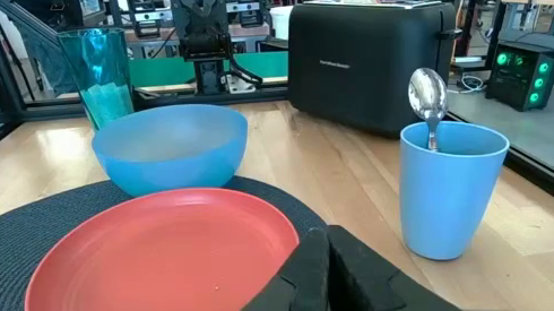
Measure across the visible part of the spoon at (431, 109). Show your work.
Physical span: about 2.9 cm
Opposite edges: (412, 109), (447, 109)
Apparent span = 447 - 412 = 35 px
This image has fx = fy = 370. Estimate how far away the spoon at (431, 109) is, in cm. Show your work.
Depth = focal length * physical span / apparent span = 370 * 2.9 / 35 = 30.7 cm
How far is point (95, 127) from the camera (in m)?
0.561
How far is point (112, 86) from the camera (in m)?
0.535
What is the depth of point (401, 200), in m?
0.316
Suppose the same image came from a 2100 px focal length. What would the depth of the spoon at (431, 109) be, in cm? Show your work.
Depth = focal length * physical span / apparent span = 2100 * 2.9 / 35 = 174.0 cm
